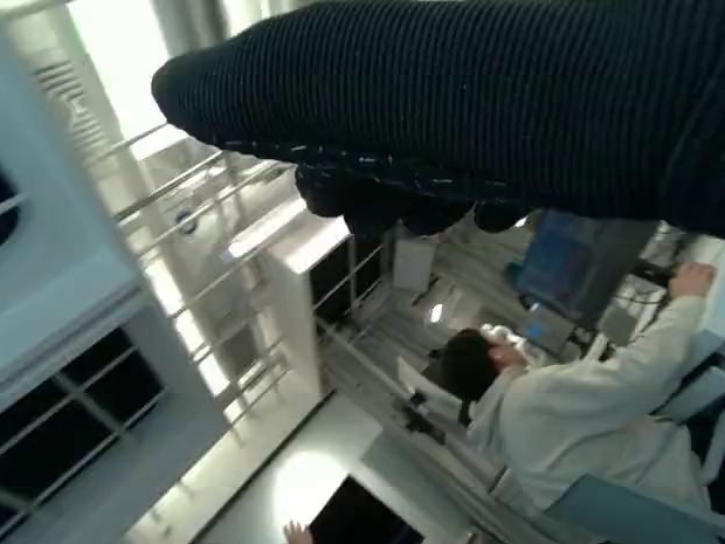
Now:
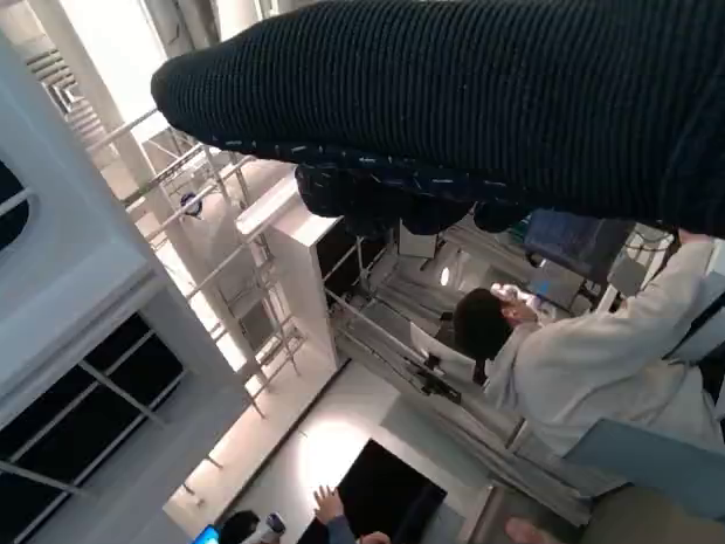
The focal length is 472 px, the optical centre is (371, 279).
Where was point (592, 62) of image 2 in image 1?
on the gripper
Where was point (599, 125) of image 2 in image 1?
on the gripper
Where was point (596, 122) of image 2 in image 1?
on the gripper
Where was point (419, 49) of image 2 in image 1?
moved
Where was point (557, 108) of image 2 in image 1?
on the gripper
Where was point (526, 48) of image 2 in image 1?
on the gripper
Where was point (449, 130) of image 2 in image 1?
on the gripper
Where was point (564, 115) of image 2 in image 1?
on the gripper
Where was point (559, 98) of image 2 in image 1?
on the gripper
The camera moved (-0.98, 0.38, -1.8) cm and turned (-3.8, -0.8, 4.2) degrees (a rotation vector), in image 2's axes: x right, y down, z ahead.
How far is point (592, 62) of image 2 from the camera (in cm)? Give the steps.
In image 1: it moves with the camera, so can't triangulate
Depth by eye ≈ 5.7 cm
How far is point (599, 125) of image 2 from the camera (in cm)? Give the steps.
In image 1: it moves with the camera, so can't triangulate
Depth by eye ≈ 5.8 cm
